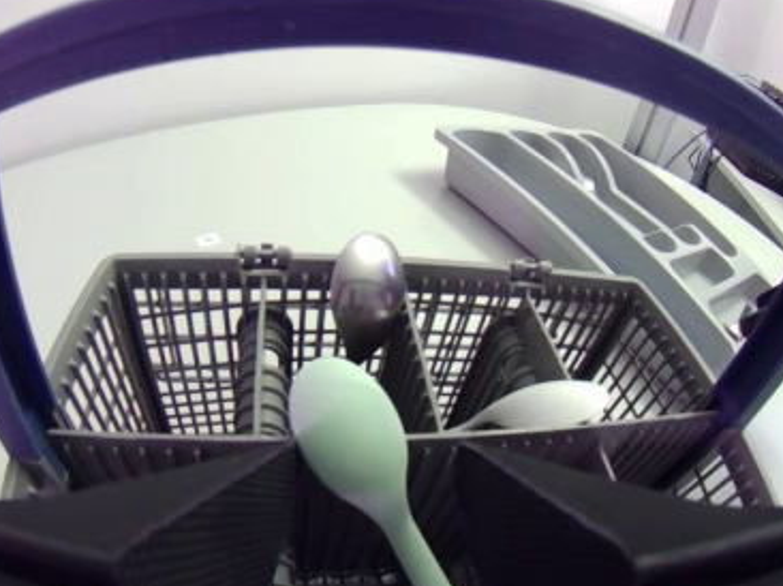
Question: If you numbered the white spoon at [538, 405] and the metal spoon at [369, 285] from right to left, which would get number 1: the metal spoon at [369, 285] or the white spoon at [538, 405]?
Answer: the white spoon

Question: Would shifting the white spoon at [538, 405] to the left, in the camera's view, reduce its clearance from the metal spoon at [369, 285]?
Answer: yes

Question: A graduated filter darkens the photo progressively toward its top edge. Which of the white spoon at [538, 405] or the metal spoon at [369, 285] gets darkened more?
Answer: the metal spoon

